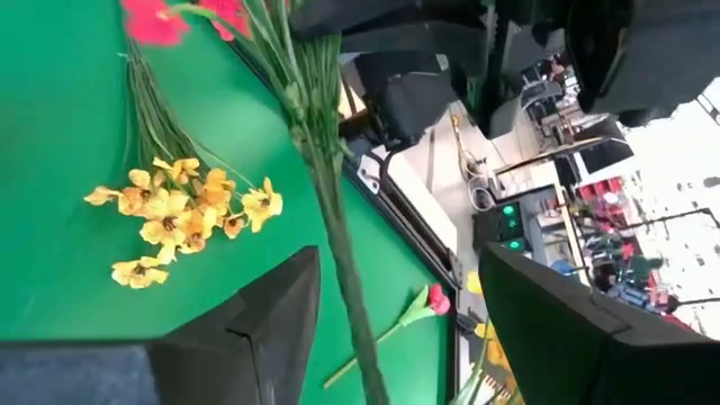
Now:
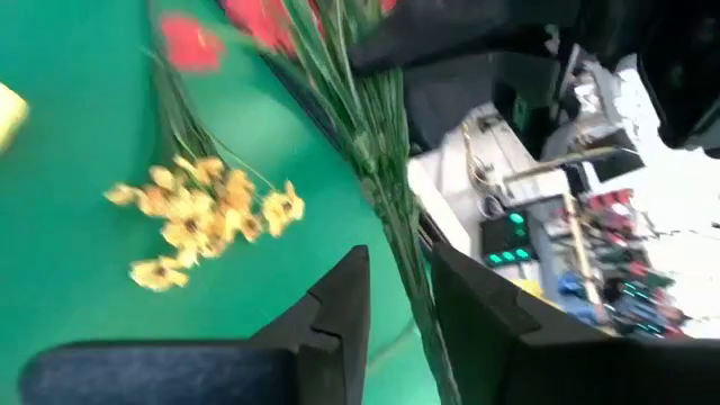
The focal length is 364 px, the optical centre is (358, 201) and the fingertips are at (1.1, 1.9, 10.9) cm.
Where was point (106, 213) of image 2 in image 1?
[87, 216]
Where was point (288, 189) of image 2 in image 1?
[266, 186]
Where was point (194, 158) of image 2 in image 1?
[171, 158]
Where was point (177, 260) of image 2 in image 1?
[156, 258]
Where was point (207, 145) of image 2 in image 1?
[186, 147]
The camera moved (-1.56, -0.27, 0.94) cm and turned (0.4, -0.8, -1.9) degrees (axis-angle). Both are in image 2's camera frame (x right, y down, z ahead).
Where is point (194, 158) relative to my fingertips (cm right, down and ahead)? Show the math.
Match in image 1: (171, 158)
Lens distortion: small
With the camera's turn undone = (171, 158) rotated by (-0.4, 0.8, 1.9) degrees = (179, 155)
Shift in x = 179 − 194 = -15 px
Pixels from centre = 179 − 358 = -179 px
Depth = (focal length × move right − pixels from centre × move ahead) ÷ shift = (364 × (-1.56) − (-179) × 0.94) ÷ (-15) = (-567.84 − (-168.26)) ÷ (-15) = -399.58 ÷ (-15) = 26.6 cm
Right of the camera ≈ -12.2 cm
Down from the camera ≈ -3.2 cm
From the fingertips = (right, down, depth) − fingertips = (-12.2, -3.2, 26.6) − (1.1, 1.9, 10.9) = (-13.3, -5.1, 15.7) cm
Would closing now pinch that exact spot? no
